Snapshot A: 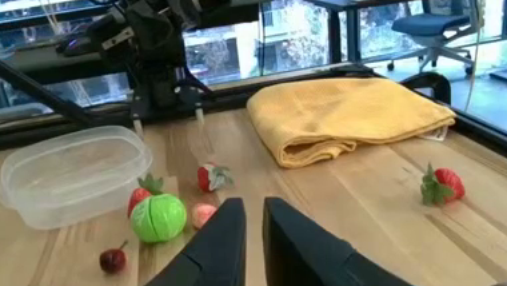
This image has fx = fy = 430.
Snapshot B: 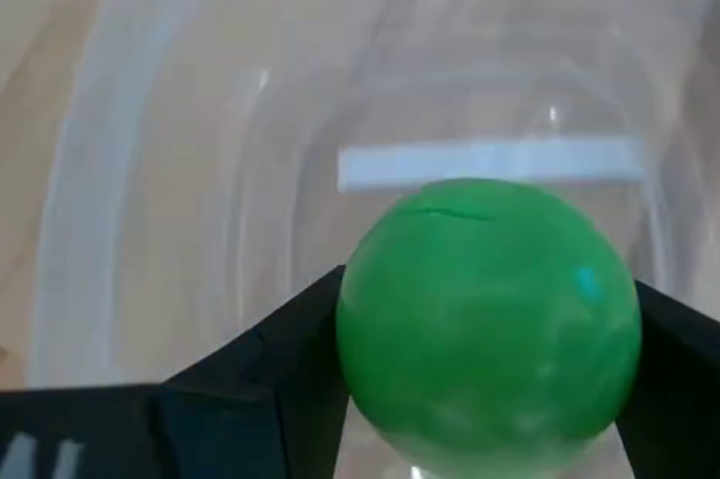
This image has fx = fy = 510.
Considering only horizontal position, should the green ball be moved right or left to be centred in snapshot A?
right
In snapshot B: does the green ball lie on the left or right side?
right
